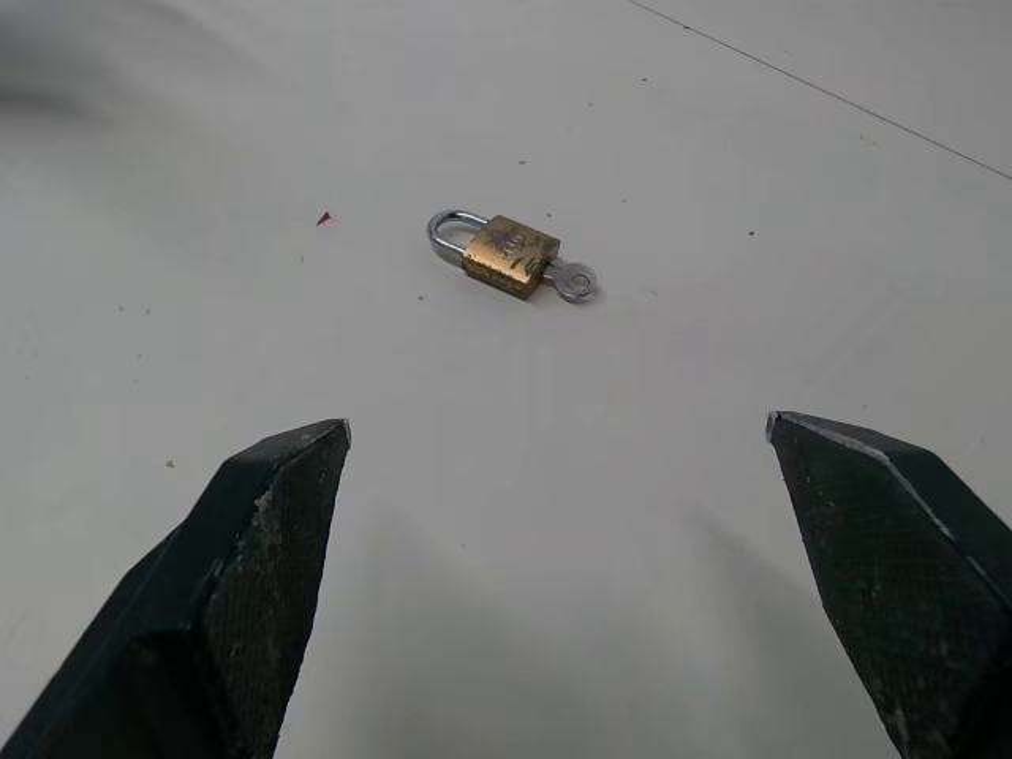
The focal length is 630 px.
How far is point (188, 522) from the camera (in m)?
0.066
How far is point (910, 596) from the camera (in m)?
0.068
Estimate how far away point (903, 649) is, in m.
0.069
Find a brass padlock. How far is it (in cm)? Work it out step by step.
Location: (511, 256)
Endpoints: (431, 222), (594, 292)
Span in pixels = √((594 − 431)² + (292 − 222)²) = 177 px
True span ≈ 5.7 cm
Distance from the camera = focal length × true span / span in pixels = 630 × 5.7 / 177 = 20.3 cm
